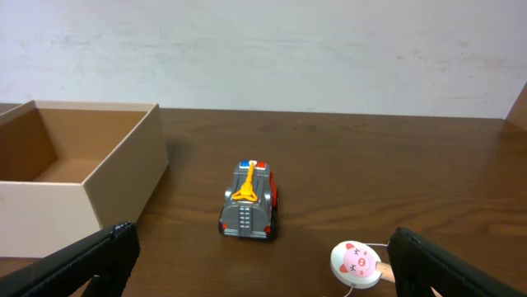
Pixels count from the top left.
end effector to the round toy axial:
120 millimetres.
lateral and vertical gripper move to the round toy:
91 millimetres to the right; 141 millimetres down.
